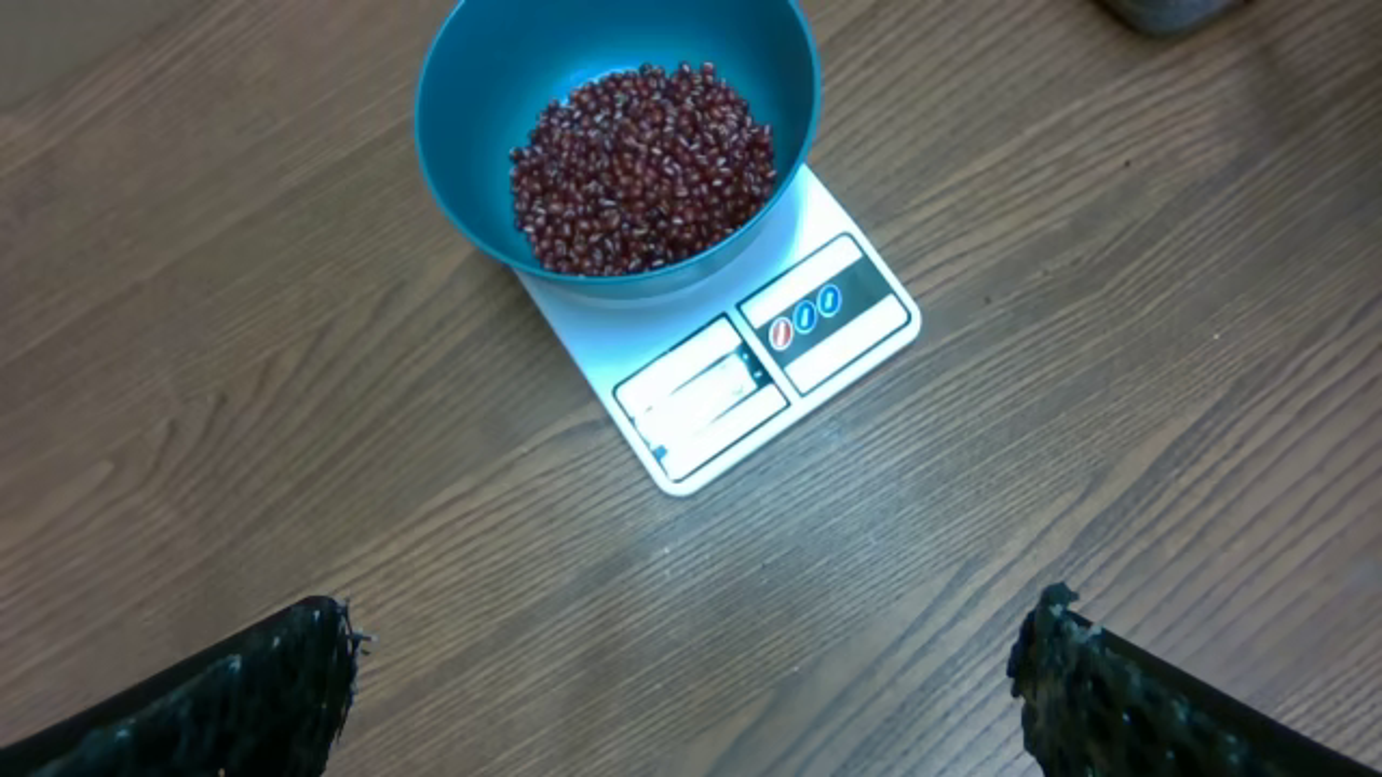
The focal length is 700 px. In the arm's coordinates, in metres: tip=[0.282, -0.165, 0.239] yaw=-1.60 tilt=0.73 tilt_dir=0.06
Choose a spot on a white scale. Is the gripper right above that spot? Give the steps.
White scale: pixel (713, 359)
Spot straight below the gripper: (735, 599)
Offset right in the image ≈ -0.009 m
Offset up in the image ≈ 0.113 m
Image right, in the arm's axes = (cos(yaw), sin(yaw)) = (cos(-1.60), sin(-1.60)) = (-0.029, -1.000)
Image up, in the arm's axes = (-sin(yaw), cos(yaw)) = (1.000, -0.029)
Move = offset right * image right + offset up * image up = -0.009 * (-0.029, -1.000) + 0.113 * (1.000, -0.029) = (0.113, 0.006) m
New position = tip + move = (0.282, -0.165) + (0.113, 0.006) = (0.395, -0.159) m
Distance to move = sqrt(0.113^2 + 0.006^2) = 0.113 m
Lined up (within 0.02 m)? 0.113 >= 0.02, so no
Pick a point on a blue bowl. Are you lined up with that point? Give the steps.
Blue bowl: pixel (521, 50)
Spot straight below the gripper: (735, 599)
Offset right in the image ≈ -0.097 m
Offset up in the image ≈ 0.252 m
Image right, in the arm's axes = (cos(yaw), sin(yaw)) = (cos(-1.60), sin(-1.60)) = (-0.029, -1.000)
Image up, in the arm's axes = (-sin(yaw), cos(yaw)) = (1.000, -0.029)
Move = offset right * image right + offset up * image up = -0.097 * (-0.029, -1.000) + 0.252 * (1.000, -0.029) = (0.255, 0.090) m
New position = tip + move = (0.282, -0.165) + (0.255, 0.090) = (0.537, -0.075) m
Distance to move = sqrt(0.255^2 + 0.090^2) = 0.270 m
Lined up (within 0.02 m)? 0.270 >= 0.02, so no
